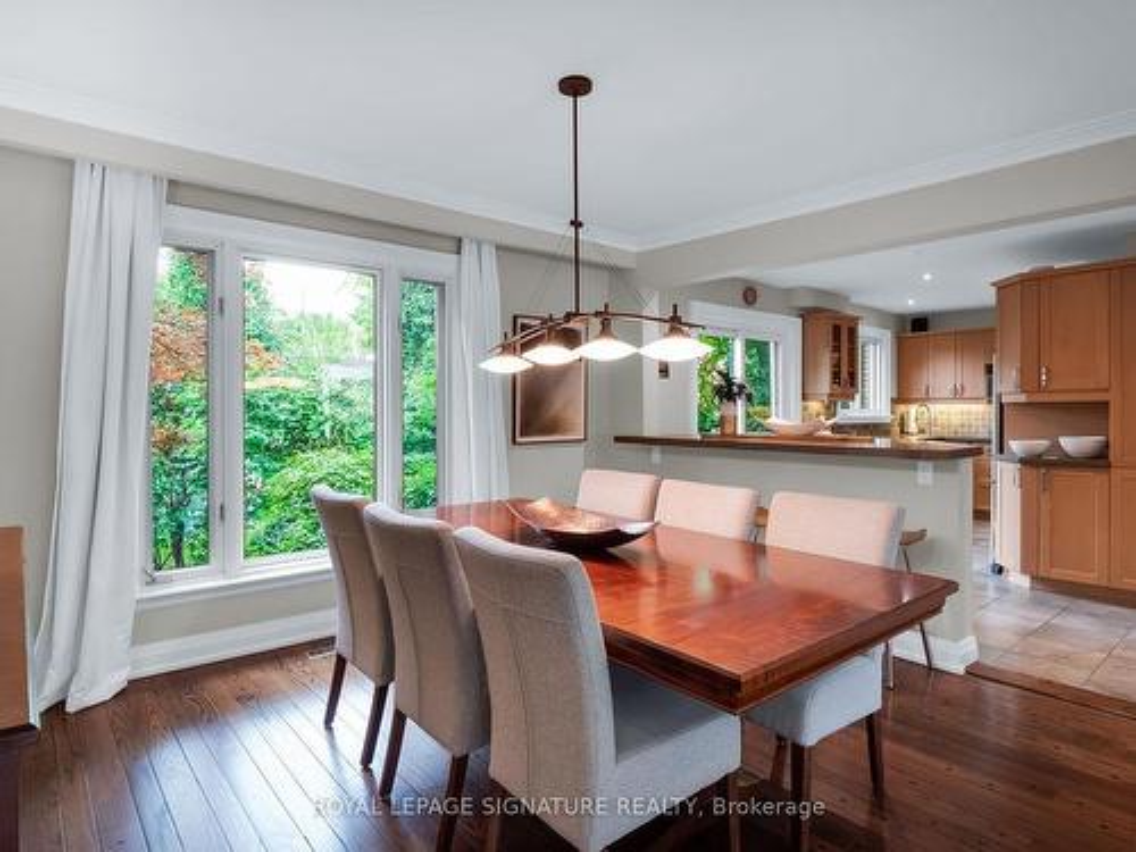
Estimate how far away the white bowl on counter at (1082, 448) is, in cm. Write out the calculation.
Opposite edges: (1058, 444), (1107, 444)
Physical span ≈ 34.3 cm
Span in pixels = 1107 - 1058 = 49 px
Focal length ≈ 670 px
Depth = focal length * physical span / span in pixels = 670 * 34.3 / 49 = 469.0 cm
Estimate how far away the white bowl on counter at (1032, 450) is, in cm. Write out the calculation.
Opposite edges: (1008, 446), (1051, 444)
Physical span ≈ 32.0 cm
Span in pixels = sqrt((1051 - 1008)^2 + (446 - 444)^2) = 43 px
Depth = focal length * physical span / span in pixels = 670 * 32.0 / 43 = 498.6 cm
